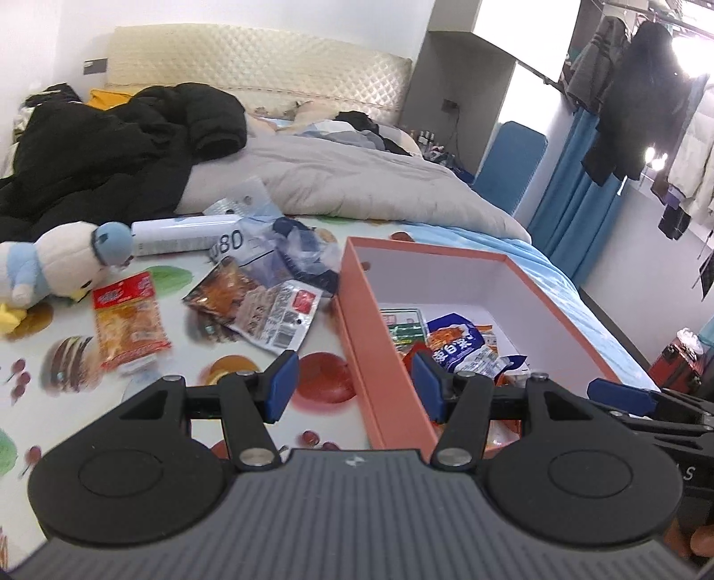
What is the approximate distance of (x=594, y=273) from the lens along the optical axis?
6.356ft

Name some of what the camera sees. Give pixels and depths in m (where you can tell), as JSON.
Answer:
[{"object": "blue chair", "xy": [512, 164], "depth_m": 1.624}, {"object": "black coat", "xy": [111, 151], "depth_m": 0.482}, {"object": "grey duvet", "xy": [348, 178], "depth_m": 0.829}, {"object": "plush toy", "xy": [58, 267]}, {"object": "white tube", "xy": [178, 234], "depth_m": 0.494}, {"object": "salmon box", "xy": [370, 338], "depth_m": 0.355}]

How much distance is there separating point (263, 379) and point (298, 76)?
6.268 feet

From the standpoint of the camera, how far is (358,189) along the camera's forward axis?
78.4 cm

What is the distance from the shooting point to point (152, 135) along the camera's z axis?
60.4 cm

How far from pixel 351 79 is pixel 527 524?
80.48 inches

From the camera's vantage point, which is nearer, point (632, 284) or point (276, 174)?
point (276, 174)

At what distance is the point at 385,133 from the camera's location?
5.195 feet

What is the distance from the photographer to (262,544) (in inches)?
1.48

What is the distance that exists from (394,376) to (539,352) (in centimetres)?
31.1

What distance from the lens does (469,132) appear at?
1885 millimetres

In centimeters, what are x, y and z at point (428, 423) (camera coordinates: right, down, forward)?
(5.5, 10.8, 23.1)

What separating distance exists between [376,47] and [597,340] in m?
1.916

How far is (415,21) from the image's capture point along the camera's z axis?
159.4cm

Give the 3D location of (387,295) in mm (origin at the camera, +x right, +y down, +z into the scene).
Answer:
(52, 25, 544)

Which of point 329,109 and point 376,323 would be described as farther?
point 329,109

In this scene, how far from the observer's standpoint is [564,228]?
2046 mm

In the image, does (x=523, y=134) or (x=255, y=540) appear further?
(x=523, y=134)
